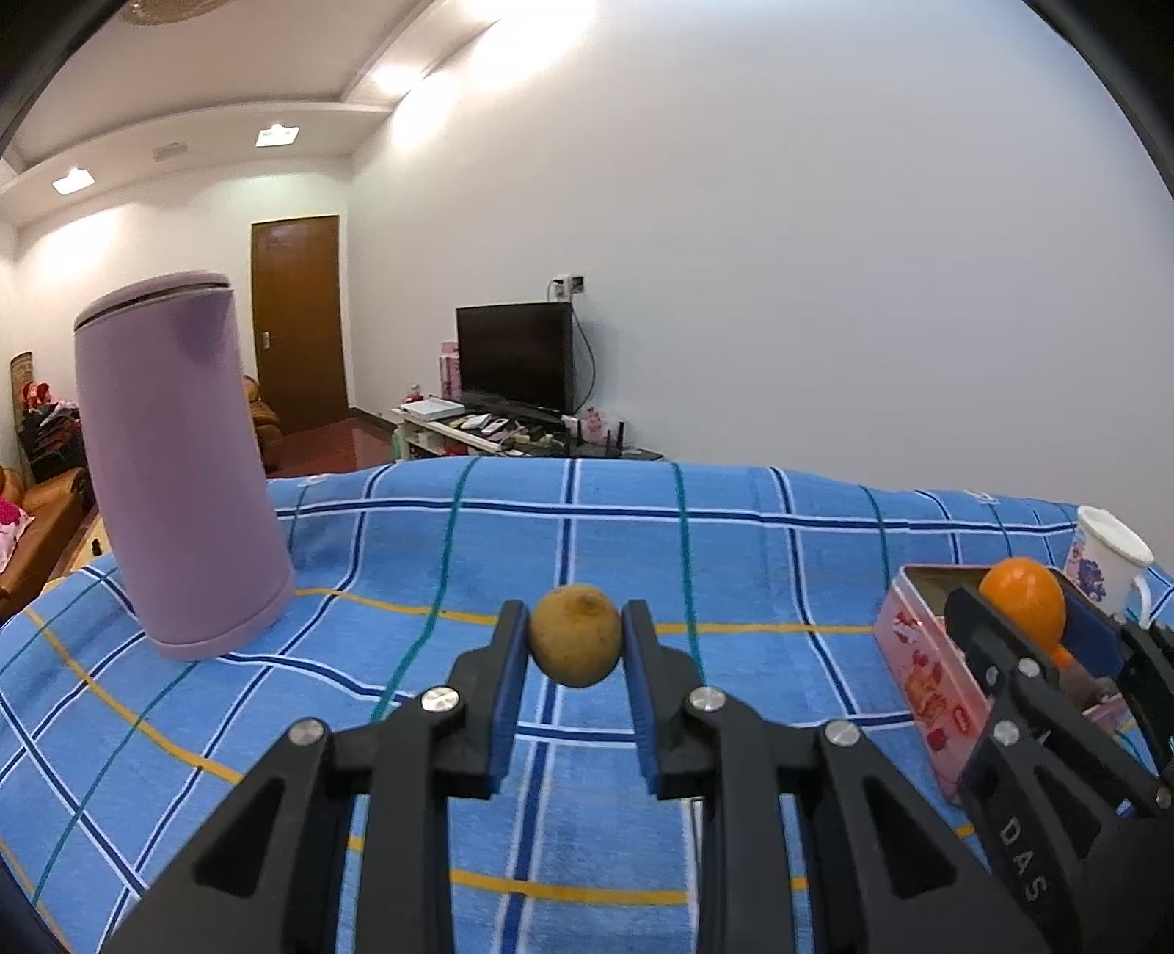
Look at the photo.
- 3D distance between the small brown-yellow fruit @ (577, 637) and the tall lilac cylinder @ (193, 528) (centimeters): 24.0
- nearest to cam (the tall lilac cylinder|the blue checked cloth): blue checked cloth
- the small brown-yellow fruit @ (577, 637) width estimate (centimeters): 2.3
